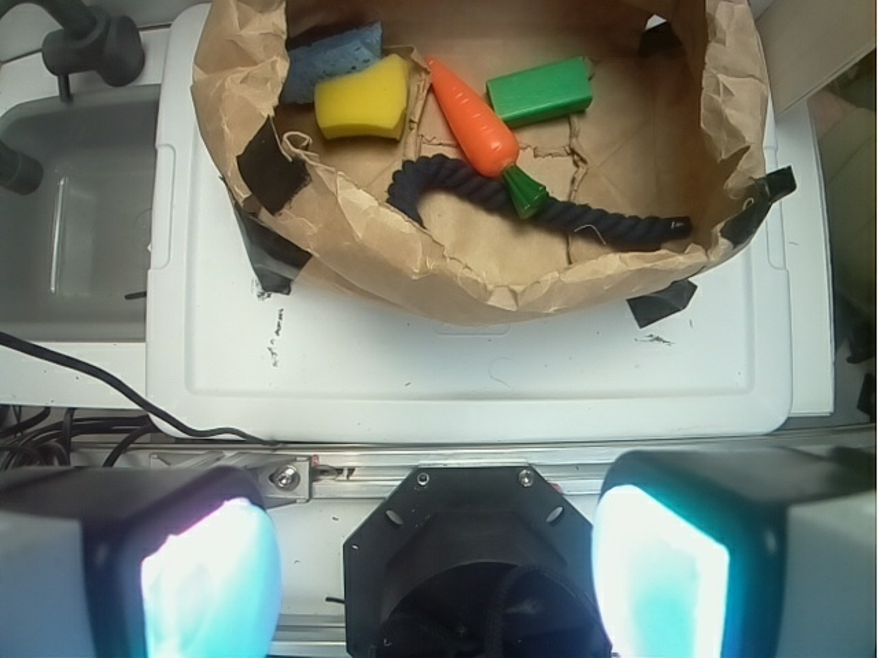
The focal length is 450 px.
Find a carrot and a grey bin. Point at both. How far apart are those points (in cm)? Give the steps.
Carrot: pixel (476, 119), depth ~ 26.6 cm
Grey bin: pixel (69, 233), depth ~ 35.9 cm
Gap in the image plane ~ 33.0 cm
Depth gap = 35.9 - 26.6 = 9.3 cm
Total distance = sqrt(gap in the image plane**2 + depth gap**2) = sqrt(33.0**2 + 9.3**2) = 34.3 cm
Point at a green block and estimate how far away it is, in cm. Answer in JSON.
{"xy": [542, 92], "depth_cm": 27.2}
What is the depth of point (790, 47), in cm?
25.2
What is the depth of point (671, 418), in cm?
27.7
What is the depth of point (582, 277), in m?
0.156
